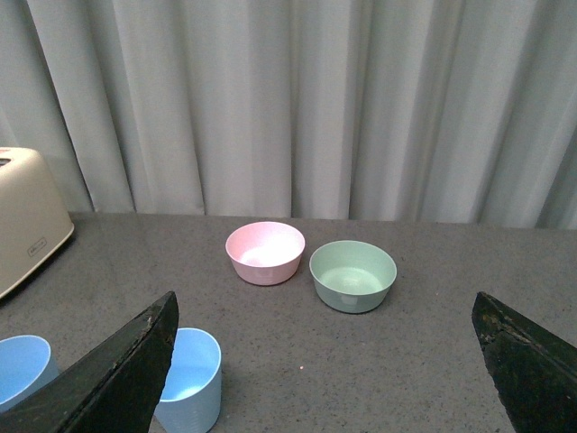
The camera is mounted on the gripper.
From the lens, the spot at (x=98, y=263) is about 58.0 centimeters away.
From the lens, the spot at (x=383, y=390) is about 38.1 centimeters away.
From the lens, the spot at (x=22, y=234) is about 52.2 centimeters away.
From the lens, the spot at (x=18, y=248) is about 51.5 centimeters away.
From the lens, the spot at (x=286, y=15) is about 53.1 centimeters away.
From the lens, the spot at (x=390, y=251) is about 60.4 centimeters away.
